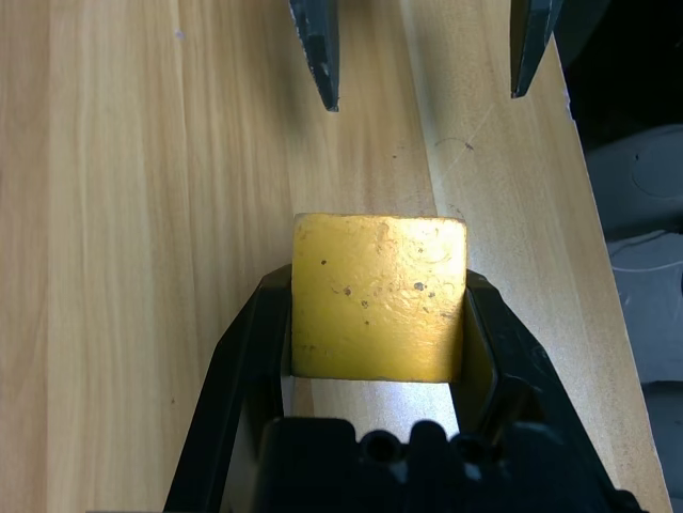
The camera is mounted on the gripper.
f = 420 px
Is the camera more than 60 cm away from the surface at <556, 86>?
No
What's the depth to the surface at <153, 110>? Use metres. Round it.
0.25 m
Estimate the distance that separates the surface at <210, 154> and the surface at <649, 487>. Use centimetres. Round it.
29 cm
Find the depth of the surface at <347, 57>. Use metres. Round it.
0.26 m
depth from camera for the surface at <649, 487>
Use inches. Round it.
8 in
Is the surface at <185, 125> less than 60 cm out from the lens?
Yes
